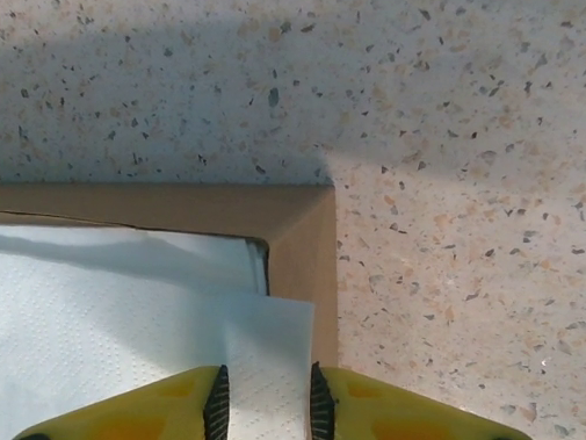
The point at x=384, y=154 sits 0.131 m from the camera.
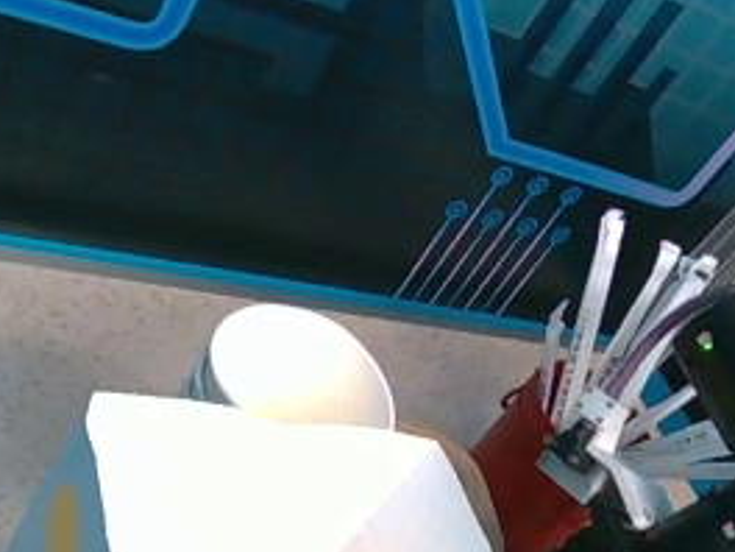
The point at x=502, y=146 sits 0.816 m from the camera.
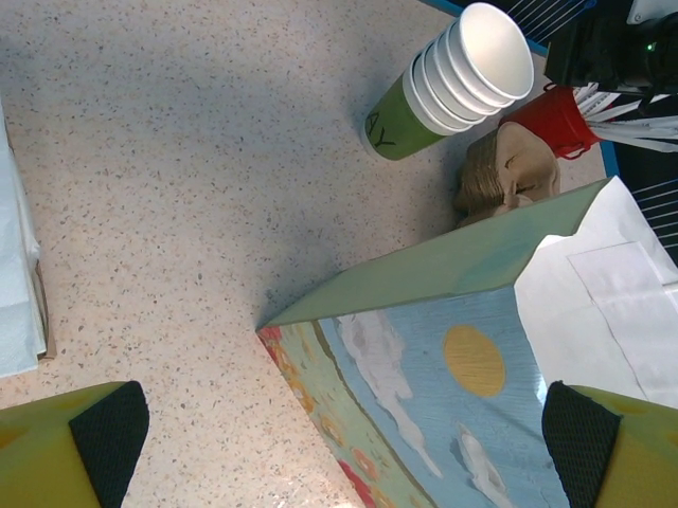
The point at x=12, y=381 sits 0.278 m from the camera.
